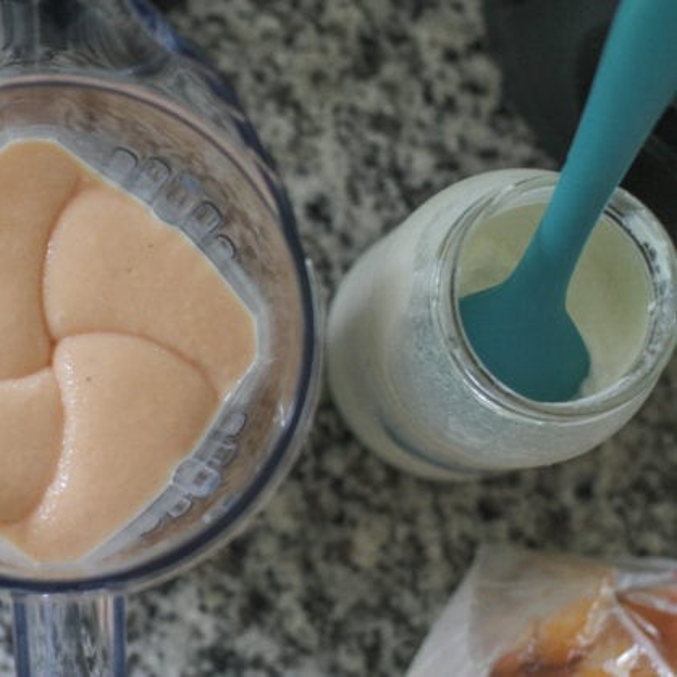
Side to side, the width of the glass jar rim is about 7 cm.
